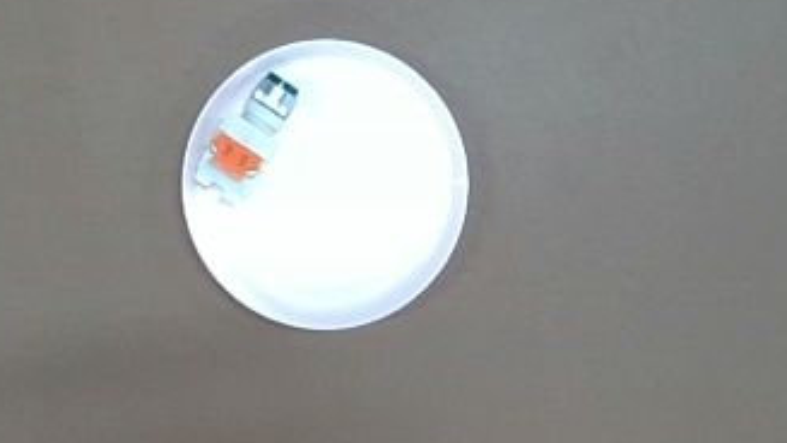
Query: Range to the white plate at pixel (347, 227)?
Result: about 614 mm
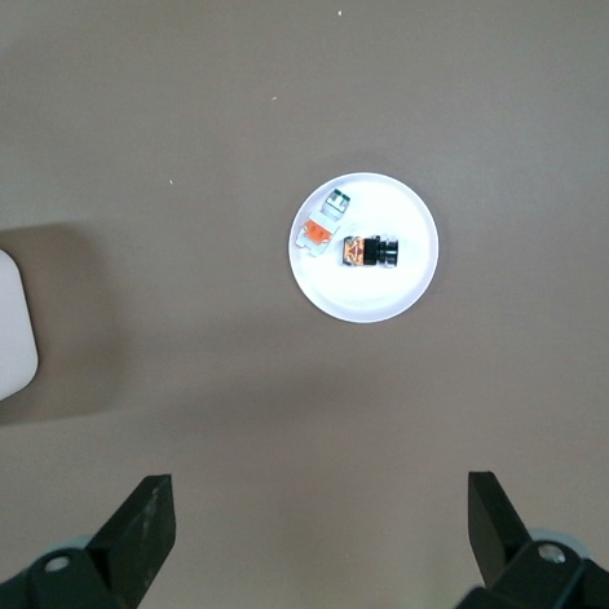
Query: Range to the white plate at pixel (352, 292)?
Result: about 638 mm
